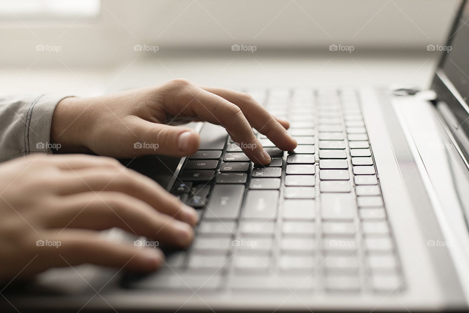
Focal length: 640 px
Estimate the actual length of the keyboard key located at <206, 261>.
1.5 centimeters.
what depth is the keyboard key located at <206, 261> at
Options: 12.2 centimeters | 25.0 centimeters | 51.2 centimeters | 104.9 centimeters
25.0 centimeters
